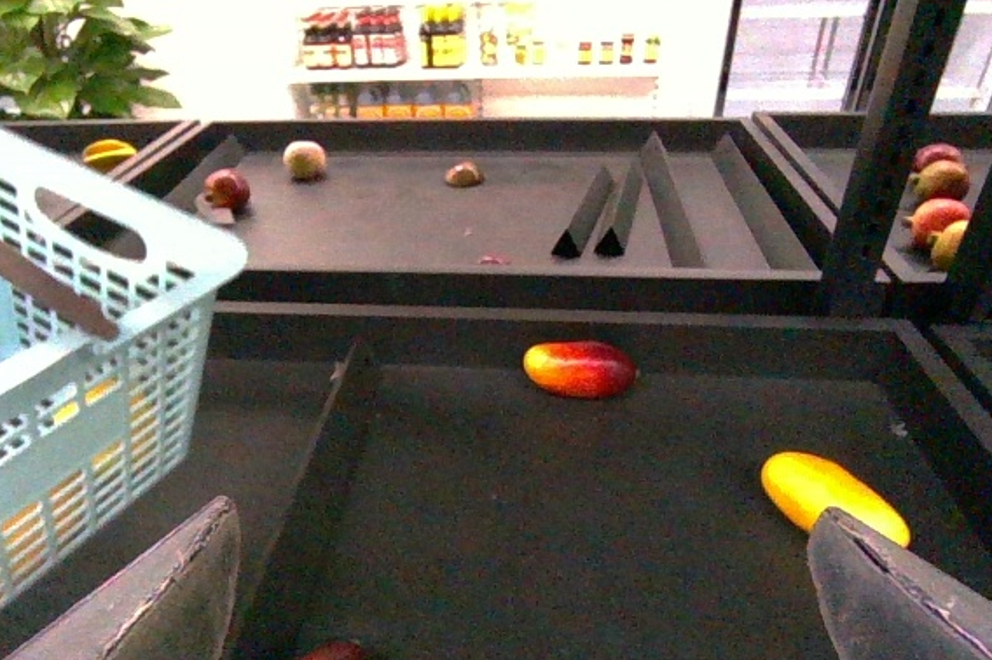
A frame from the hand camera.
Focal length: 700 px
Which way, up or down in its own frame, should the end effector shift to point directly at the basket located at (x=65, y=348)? down
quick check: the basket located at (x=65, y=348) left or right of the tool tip left
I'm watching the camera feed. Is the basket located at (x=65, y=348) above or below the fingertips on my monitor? above
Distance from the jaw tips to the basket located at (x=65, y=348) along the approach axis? approx. 240mm
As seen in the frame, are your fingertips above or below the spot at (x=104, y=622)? above
